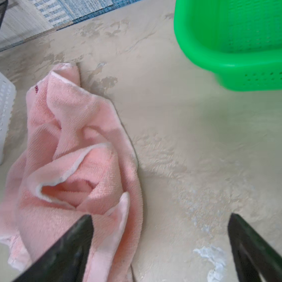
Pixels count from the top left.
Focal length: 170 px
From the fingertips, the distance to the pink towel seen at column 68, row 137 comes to 20.5 cm.
